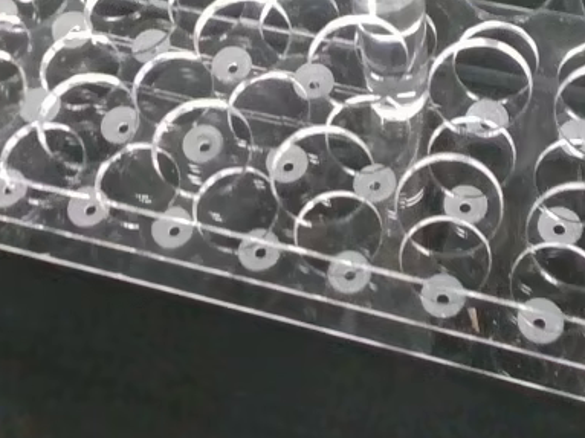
Query: If you measured straight from pixel 570,396 to pixel 72,304 with a ruler, what would you get? Use a full sentence.
Result: The actual distance between pixel 570,396 and pixel 72,304 is close to 4.9 inches.
Query: What's the camera depth reading for pixel 133,223? Tell me briefly.
Result: The image puts pixel 133,223 at a depth of 9.7 inches.
Query: Let me check the distance from pixel 271,429 to pixel 558,333. Use a full sentence.
Result: The vector from pixel 271,429 to pixel 558,333 has a length of 2.8 inches.
Query: In this photo, does pixel 570,396 lie less than 5 inches from the point the shot was taken from?
Result: nope
Query: Checking: how far is pixel 471,325 from pixel 133,223? Use a full sentence.
Result: The direct distance between pixel 471,325 and pixel 133,223 works out to 3.6 inches.
Query: Give the depth of pixel 471,325 relative to the camera. Tell me briefly.
Result: From the lens, pixel 471,325 is about 8.9 inches away.
Query: Estimate the camera's range to pixel 271,429. Tell me briefly.
Result: The range from the camera to pixel 271,429 is 8.9 inches.
